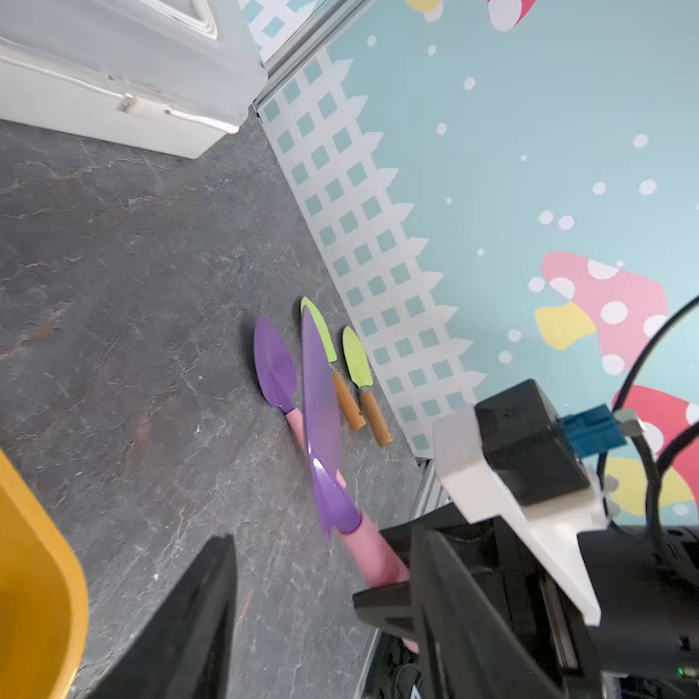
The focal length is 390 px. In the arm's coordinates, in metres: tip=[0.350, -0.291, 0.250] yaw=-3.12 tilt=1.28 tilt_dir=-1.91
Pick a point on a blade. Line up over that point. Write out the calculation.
Blade: pixel (275, 367)
Spot straight below the gripper: (6, 610)
Gap right in the picture ≈ 0.189 m
Gap up in the picture ≈ 0.241 m
Picture right, in the arm's axes = (cos(yaw), sin(yaw)) = (cos(-3.12), sin(-3.12)) = (-1.000, -0.022)
Picture up, in the arm's axes = (-sin(yaw), cos(yaw)) = (0.022, -1.000)
Move = gap right × picture right + gap up × picture up = 0.189 × (-1.000, -0.022) + 0.241 × (0.022, -1.000) = (-0.184, -0.245) m
Target = tip + move = (0.350, -0.291) + (-0.184, -0.245) = (0.166, -0.536) m
Length of the move = √((-0.184)² + (-0.245)²) = 0.306 m
Lined up to begin with (within 0.02 m)? 0.306 ≥ 0.02, so no
